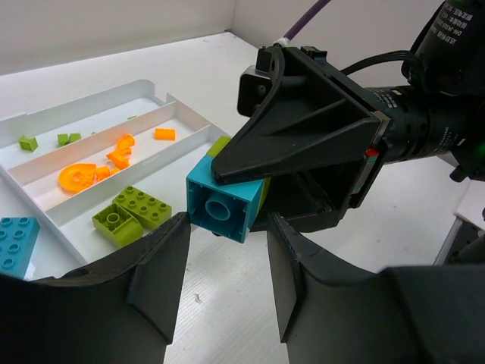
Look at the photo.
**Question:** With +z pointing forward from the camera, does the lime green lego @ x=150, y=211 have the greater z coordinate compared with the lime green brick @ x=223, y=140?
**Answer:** yes

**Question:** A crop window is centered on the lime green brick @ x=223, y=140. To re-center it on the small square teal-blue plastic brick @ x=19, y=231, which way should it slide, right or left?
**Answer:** left

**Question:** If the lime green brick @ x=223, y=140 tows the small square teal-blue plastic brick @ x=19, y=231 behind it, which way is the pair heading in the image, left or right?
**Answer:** right

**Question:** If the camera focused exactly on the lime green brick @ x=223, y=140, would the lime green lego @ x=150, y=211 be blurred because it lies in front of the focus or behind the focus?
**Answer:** behind the focus

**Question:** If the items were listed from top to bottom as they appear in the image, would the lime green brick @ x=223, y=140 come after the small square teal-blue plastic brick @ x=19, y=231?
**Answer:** no

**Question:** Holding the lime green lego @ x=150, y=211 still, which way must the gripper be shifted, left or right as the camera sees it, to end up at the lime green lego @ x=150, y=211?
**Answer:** left

